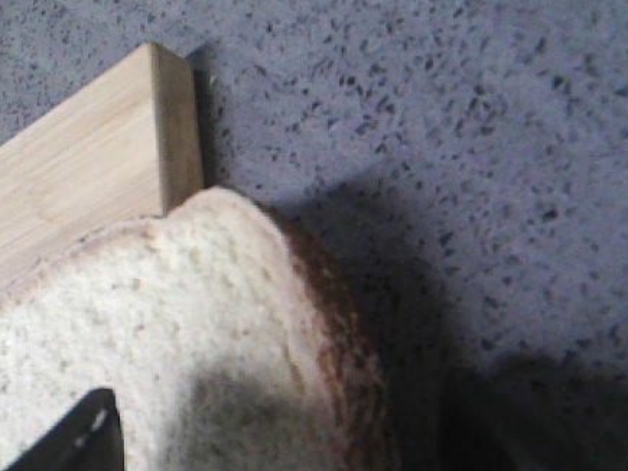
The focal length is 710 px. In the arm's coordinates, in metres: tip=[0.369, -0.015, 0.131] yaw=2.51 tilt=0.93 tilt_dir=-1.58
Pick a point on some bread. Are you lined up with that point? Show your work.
Bread: pixel (221, 343)
Spot straight below the gripper: (292, 433)
Offset right in the picture ≈ -0.015 m
Offset up in the picture ≈ 0.016 m
Picture right, in the arm's axes = (cos(yaw), sin(yaw)) = (cos(2.51), sin(2.51)) = (-0.807, 0.590)
Picture up, in the arm's axes = (-sin(yaw), cos(yaw)) = (-0.590, -0.807)
Move = offset right * picture right + offset up * picture up = -0.015 * (-0.807, 0.590) + 0.016 * (-0.590, -0.807) = (0.003, -0.022) m
Target = tip + move = (0.369, -0.015) + (0.003, -0.022) = (0.372, -0.037) m
Length of the move = sqrt(0.003^2 + (-0.022)^2) = 0.022 m
Lined up (within 0.02 m)? 0.022 >= 0.02, so no
